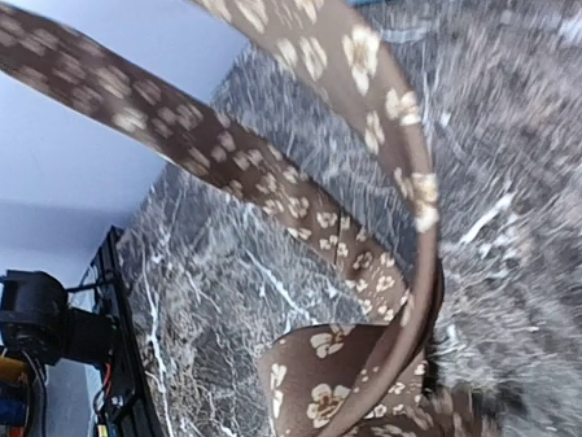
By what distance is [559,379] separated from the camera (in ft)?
0.566

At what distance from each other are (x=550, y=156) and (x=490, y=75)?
78mm

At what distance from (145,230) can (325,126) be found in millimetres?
299

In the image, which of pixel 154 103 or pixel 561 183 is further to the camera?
pixel 561 183

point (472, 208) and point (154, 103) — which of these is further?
point (472, 208)

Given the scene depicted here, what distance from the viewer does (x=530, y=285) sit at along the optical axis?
20.1 centimetres

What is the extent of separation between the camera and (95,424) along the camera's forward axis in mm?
459

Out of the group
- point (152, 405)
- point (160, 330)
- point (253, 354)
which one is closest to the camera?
point (253, 354)

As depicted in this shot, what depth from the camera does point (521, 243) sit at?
8.41 inches

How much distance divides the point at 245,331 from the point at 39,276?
0.816ft

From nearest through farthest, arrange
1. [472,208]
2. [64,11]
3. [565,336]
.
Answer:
[565,336], [472,208], [64,11]

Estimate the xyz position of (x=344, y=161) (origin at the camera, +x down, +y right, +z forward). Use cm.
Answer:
(-4.4, 4.1, 33.7)

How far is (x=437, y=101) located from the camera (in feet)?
0.955

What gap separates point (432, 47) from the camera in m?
0.314

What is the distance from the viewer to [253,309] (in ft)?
1.132

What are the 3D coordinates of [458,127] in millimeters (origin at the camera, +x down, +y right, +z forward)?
(-59, 108, 270)

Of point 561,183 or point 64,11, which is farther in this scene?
point 64,11

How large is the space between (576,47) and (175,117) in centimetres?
24.0

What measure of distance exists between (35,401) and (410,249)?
719mm

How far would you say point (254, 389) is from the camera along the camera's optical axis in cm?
31.0

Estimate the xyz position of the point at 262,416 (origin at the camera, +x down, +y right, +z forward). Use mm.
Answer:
(141, -20, 295)

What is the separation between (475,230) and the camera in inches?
9.35

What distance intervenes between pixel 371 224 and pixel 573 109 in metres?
0.150
